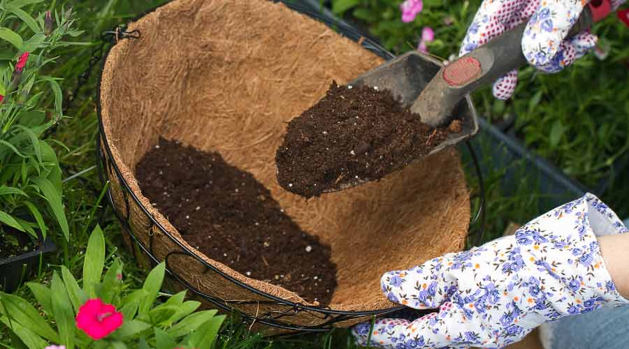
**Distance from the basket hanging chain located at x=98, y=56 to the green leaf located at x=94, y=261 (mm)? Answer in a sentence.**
That's roughly 296mm.

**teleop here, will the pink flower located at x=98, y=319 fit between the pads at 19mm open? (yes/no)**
No.

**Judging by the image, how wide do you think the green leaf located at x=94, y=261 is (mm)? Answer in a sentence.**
My estimate is 17mm.

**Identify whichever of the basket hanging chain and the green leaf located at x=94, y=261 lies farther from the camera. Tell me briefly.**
The basket hanging chain, I'd say.

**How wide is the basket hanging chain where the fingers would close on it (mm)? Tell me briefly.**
Somewhere near 12mm.

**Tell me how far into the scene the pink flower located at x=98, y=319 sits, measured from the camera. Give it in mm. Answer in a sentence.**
The camera is 779mm from the pink flower located at x=98, y=319.

